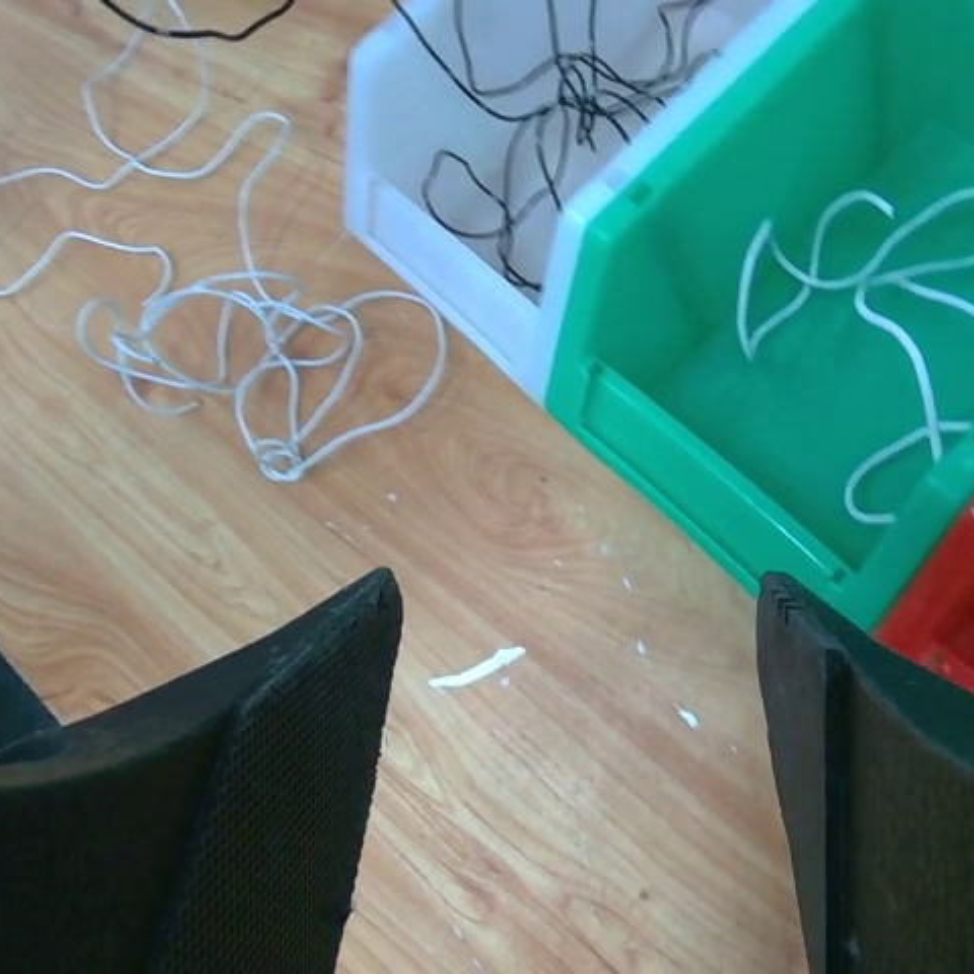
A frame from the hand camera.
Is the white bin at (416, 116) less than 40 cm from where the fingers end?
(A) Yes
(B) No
A
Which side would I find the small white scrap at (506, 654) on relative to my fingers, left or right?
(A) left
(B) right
A
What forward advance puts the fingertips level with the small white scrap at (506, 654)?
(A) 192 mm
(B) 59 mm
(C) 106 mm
B
